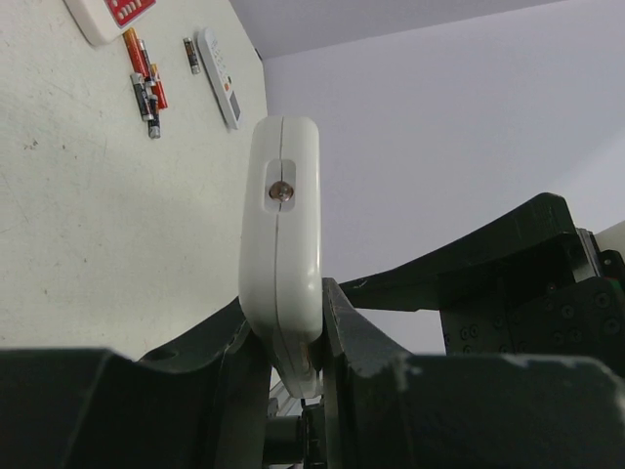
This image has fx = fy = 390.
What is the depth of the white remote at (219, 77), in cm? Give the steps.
Real span ≈ 14.2 cm
Edge pixels: (202, 31), (238, 127)
Span in the image = sqrt((238 - 202)^2 + (127 - 31)^2) = 103 px
Depth = focal length * real span / span in the image = 390 * 14.2 / 103 = 53.8 cm
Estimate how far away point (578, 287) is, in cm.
15.1
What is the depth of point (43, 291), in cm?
23.2
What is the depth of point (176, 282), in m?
0.39
